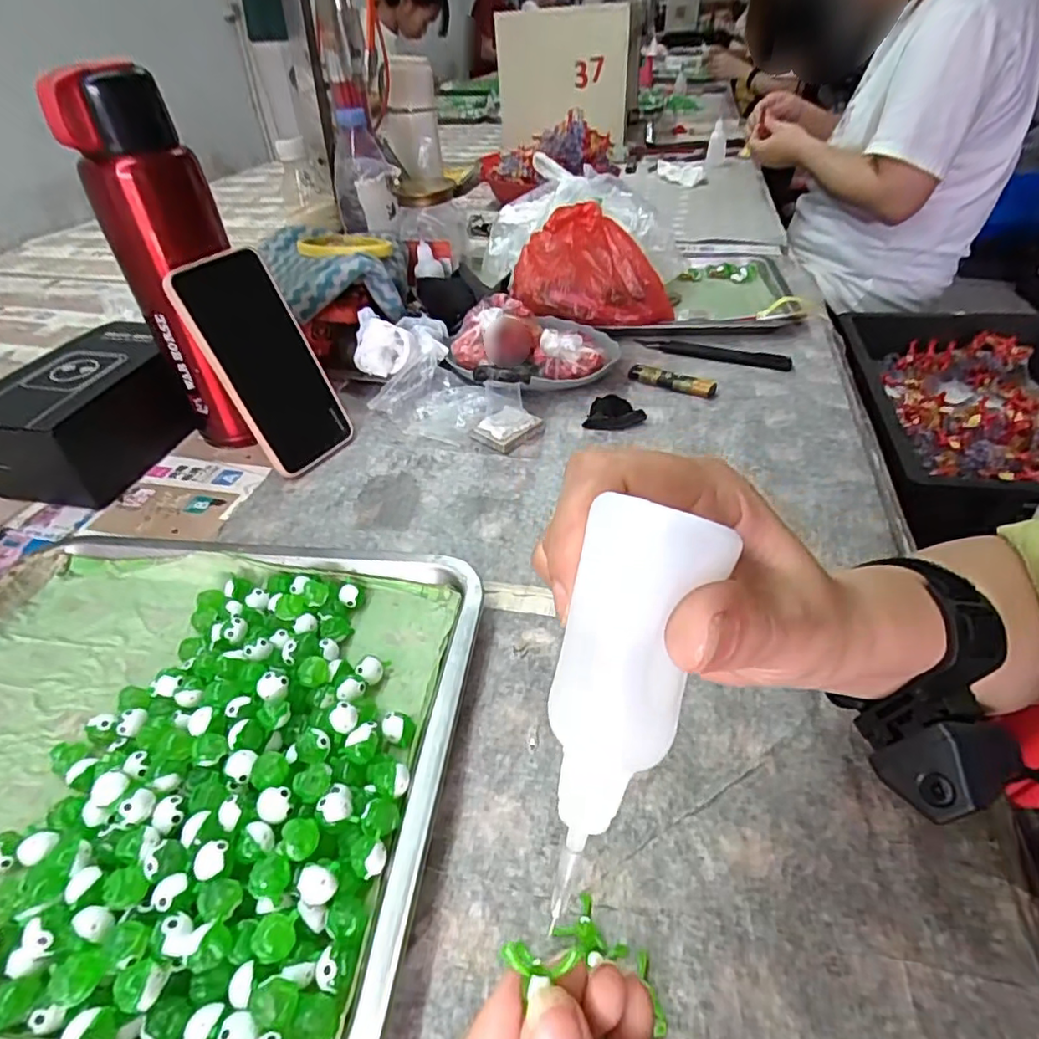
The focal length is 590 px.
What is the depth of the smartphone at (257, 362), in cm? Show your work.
Edges: (201, 259), (323, 462)
Physical span parallel to the image plane ≈ 18.6 cm
Span in the image = sqrt((323 - 201)^2 + (462 - 259)^2) = 237 px
Depth = focal length * physical span / span in the image = 590 * 18.6 / 237 = 46.3 cm
